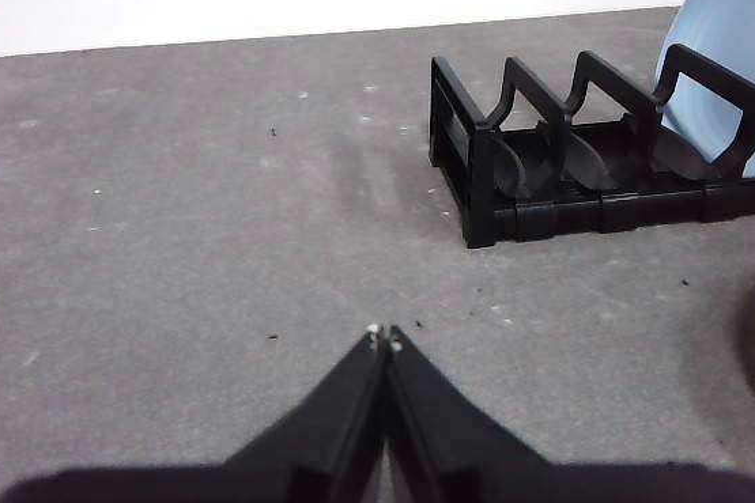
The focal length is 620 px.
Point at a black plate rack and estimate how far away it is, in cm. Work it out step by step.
Position in the image: (557, 177)
Opposite edges: (614, 68), (623, 230)
Apparent span = √((623 − 614)² + (230 − 68)²) = 162 px
Real span ≈ 10.2 cm
Depth = focal length × real span / apparent span = 620 × 10.2 / 162 = 39.0 cm
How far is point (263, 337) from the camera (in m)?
0.304
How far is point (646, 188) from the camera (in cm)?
37.6
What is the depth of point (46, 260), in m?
0.362
